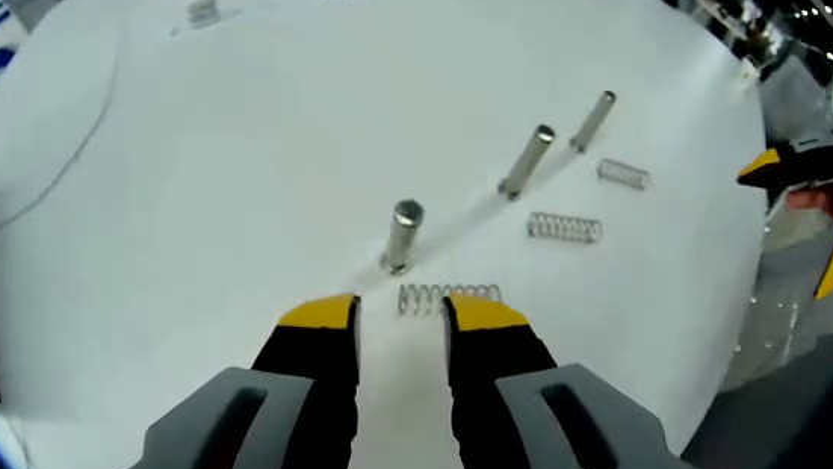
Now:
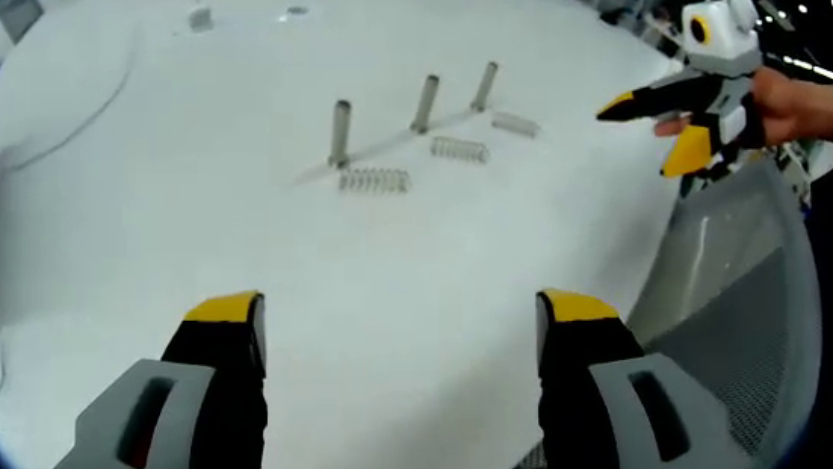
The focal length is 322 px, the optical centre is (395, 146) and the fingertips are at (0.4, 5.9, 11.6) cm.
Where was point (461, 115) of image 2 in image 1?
[560, 160]
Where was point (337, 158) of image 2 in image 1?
[395, 260]
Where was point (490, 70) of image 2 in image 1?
[604, 103]
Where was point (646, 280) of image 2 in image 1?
[724, 376]
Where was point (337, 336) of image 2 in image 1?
out of view
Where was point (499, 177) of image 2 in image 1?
[611, 268]
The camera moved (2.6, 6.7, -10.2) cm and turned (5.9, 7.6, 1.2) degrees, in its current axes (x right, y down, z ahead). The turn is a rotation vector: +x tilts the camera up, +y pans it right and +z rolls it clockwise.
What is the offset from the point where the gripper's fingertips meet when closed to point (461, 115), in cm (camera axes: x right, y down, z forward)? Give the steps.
Match in image 1: (560, 160)
Lens distortion: small
With the camera's turn undone = (560, 160) rotated by (-5.9, -7.6, -1.2) degrees = (511, 189)
Disparity in y = 189 − 115 = 74 px
Pixels from centre = 189 − 146 = 43 px
Depth = (focal length × move down − pixels from centre × move ahead) / disparity = (322 × 6.7 − 43 × (-10.2)) / 74 = (2157.4 − (-438.6)) / 74 = 2596 / 74 = 35.1 cm
Right of the camera ≈ 7.4 cm
Down from the camera ≈ -3.4 cm
Offset = (right, down, depth) − fingertips = (7.4, -3.4, 35.1) − (0.4, 5.9, 11.6) = (7.0, -9.3, 23.5) cm
Between the fingers? no
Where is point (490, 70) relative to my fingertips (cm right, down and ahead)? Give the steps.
Match in image 1: (604, 103)
Lens distortion: significant, but it mostly cancels in the depth
With the camera's turn undone = (604, 103) rotated by (-5.9, -7.6, -1.2) degrees = (546, 135)
Disparity in y = 135 − 70 = 65 px
Pixels from centre = 135 − 146 = -11 px
Depth = (focal length × move down − pixels from centre × move ahead) / disparity = (322 × 6.7 − (-11) × (-10.2)) / 65 = (2157.4 − 112.2) / 65 = 2045.2 / 65 = 31.5 cm
Right of the camera ≈ 9.8 cm
Down from the camera ≈ -7.9 cm
Offset = (right, down, depth) − fingertips = (9.8, -7.9, 31.5) − (0.4, 5.9, 11.6) = (9.4, -13.8, 19.9) cm
Between the fingers? no
